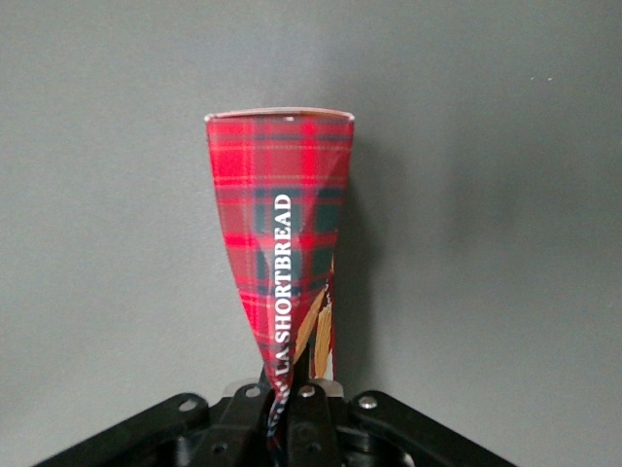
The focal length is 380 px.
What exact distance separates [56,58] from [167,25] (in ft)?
0.22

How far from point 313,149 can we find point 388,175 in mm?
114

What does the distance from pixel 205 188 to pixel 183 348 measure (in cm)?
10.4

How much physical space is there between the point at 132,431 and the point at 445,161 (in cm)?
18.7

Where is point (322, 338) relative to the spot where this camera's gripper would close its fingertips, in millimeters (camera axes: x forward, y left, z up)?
(-4, -16, 10)

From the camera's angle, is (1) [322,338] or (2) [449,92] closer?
(1) [322,338]

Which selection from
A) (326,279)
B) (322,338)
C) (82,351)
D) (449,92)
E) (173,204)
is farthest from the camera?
(82,351)

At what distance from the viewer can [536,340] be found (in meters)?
0.22

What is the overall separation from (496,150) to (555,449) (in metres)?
0.19

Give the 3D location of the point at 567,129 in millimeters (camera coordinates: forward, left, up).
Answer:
(200, -135, 58)

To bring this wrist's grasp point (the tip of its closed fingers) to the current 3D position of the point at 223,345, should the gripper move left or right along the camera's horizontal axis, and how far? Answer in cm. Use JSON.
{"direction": "left", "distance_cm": 4.6}

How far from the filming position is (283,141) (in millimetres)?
105

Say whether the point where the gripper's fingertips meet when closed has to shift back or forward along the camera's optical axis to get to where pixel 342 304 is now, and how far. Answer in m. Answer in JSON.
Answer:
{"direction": "forward", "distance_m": 0.064}

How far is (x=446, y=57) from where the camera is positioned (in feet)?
0.65

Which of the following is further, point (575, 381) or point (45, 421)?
point (45, 421)

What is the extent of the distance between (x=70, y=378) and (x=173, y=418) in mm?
199

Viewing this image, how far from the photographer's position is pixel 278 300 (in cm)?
11.1

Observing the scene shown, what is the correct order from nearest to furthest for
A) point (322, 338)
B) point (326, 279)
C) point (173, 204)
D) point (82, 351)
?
point (326, 279), point (322, 338), point (173, 204), point (82, 351)

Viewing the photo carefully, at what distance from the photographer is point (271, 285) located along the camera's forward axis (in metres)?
0.11

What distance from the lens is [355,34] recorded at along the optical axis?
0.650ft

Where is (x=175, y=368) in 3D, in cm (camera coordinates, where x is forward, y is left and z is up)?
(24.4, 9.0, -8.4)

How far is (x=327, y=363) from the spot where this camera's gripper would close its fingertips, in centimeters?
2.1

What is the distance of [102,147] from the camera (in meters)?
0.22

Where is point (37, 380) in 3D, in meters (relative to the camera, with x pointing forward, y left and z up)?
(0.253, 0.186, -0.096)

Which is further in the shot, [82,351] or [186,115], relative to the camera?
[82,351]

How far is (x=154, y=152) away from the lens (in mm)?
217

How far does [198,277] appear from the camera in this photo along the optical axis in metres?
0.23
